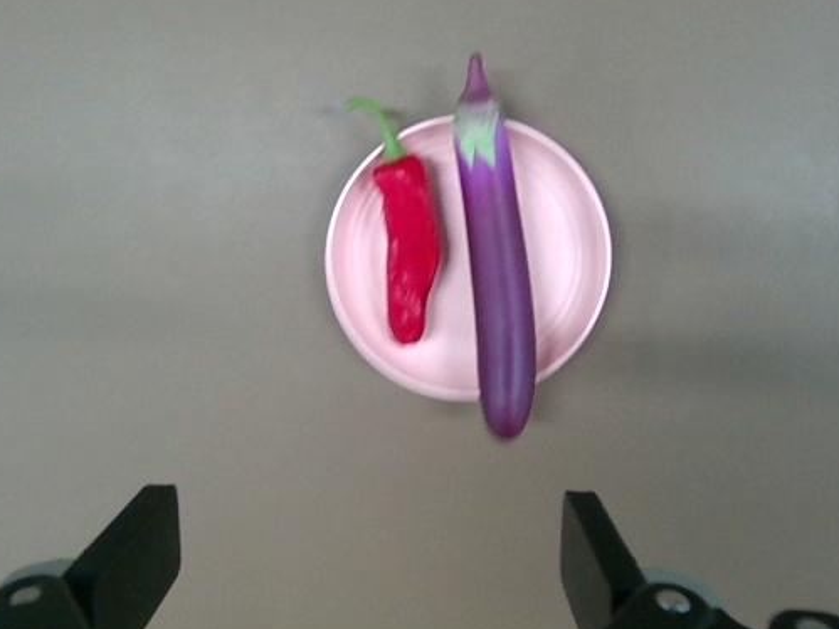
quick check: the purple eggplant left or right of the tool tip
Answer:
right
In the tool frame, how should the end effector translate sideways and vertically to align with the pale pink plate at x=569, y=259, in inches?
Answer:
4.8 right, 2.0 up
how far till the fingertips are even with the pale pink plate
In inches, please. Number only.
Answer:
12.1
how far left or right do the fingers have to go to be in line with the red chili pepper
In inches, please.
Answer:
0.4 right
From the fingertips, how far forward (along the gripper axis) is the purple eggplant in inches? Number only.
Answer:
10.3
